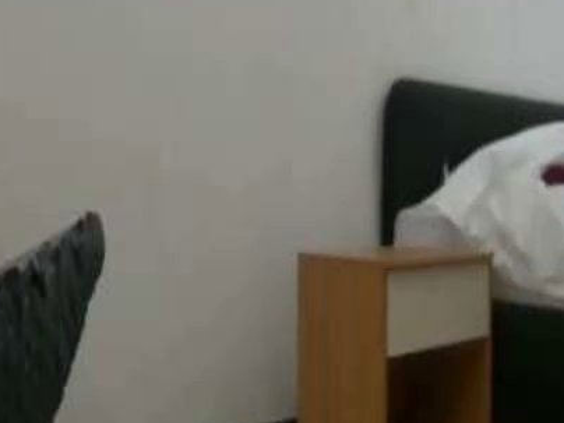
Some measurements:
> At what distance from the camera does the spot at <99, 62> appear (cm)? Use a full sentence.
The distance from the camera to the spot at <99, 62> is 161 centimeters.
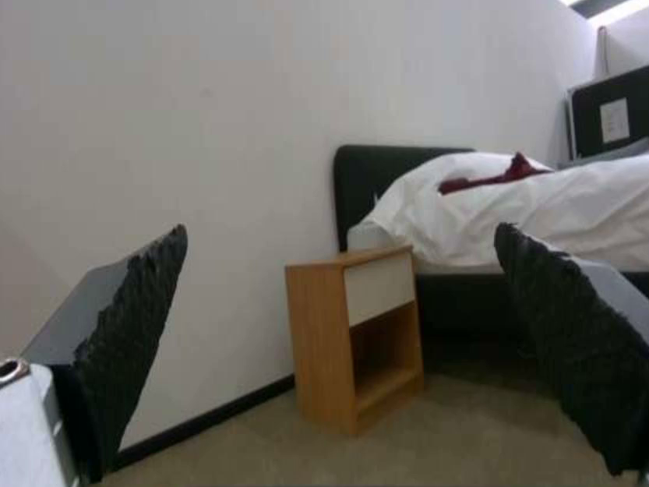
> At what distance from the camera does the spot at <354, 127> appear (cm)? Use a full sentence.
The distance from the camera to the spot at <354, 127> is 196 centimeters.
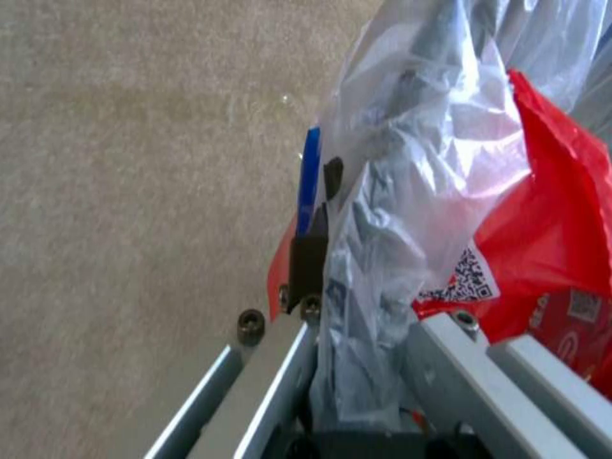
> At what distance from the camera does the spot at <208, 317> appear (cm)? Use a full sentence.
The distance from the camera to the spot at <208, 317> is 39 centimeters.
